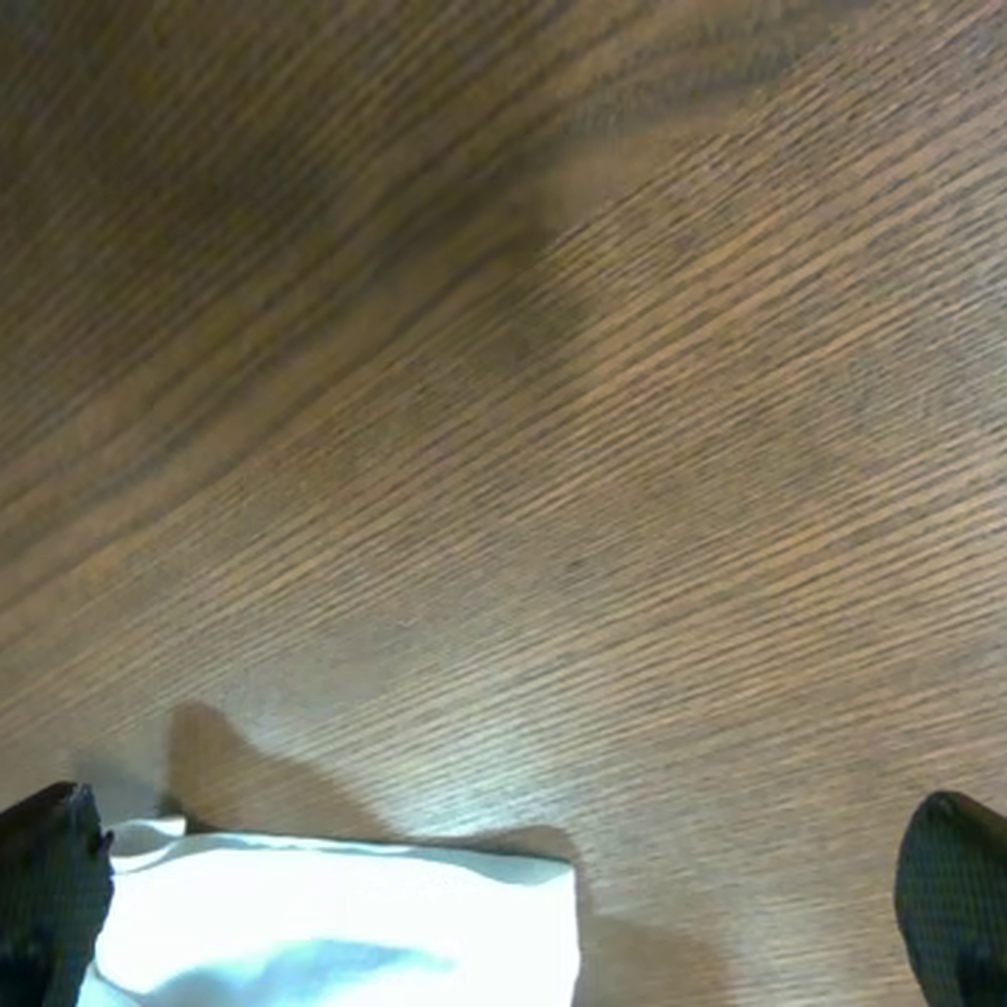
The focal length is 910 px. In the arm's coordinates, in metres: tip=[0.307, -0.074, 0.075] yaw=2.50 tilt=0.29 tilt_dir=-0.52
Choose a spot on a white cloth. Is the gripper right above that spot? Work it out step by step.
White cloth: at (261, 921)
Where the gripper would land: (639, 491)
Error right in the picture ≈ -0.095 m
Error up in the picture ≈ -0.146 m
Picture right, in the arm's axes = (cos(yaw), sin(yaw)) = (cos(2.50), sin(2.50)) = (-0.801, 0.598)
Picture up, in the arm's axes = (-sin(yaw), cos(yaw)) = (-0.598, -0.801)
Move = error right * picture right + error up * picture up = -0.095 * (-0.801, 0.598) + (-0.146) * (-0.598, -0.801) = (0.163, 0.060) m
Target = tip + move = (0.307, -0.074) + (0.163, 0.060) = (0.470, -0.014) m
Distance to move = sqrt(0.163^2 + 0.060^2) = 0.174 m
Lined up (within 0.02 m)? 0.174 >= 0.02, so no
